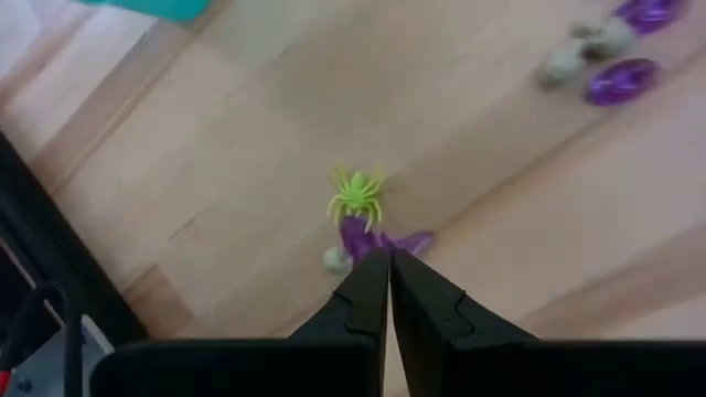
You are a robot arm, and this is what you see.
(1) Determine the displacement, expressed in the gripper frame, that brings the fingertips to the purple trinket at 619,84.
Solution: 9.4 cm right / 5.1 cm up / 5.1 cm forward
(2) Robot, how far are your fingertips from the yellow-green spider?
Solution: about 6.4 cm
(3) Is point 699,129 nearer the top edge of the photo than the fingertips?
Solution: yes
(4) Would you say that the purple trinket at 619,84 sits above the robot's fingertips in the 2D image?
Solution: yes
